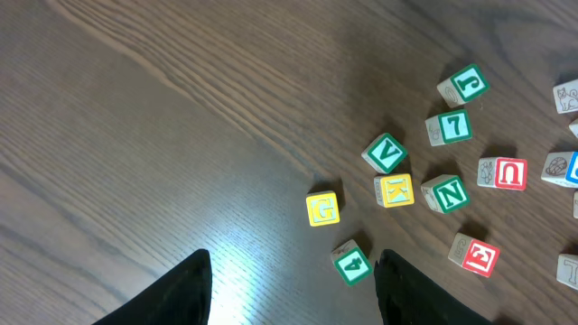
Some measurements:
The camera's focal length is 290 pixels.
Can you estimate how wide the yellow cube at x=321, y=201 actually is? Tell me briefly. 2.9 centimeters or so.
depth of the yellow cube at x=321, y=201
Tell me briefly. Its depth is about 29.4 centimeters.
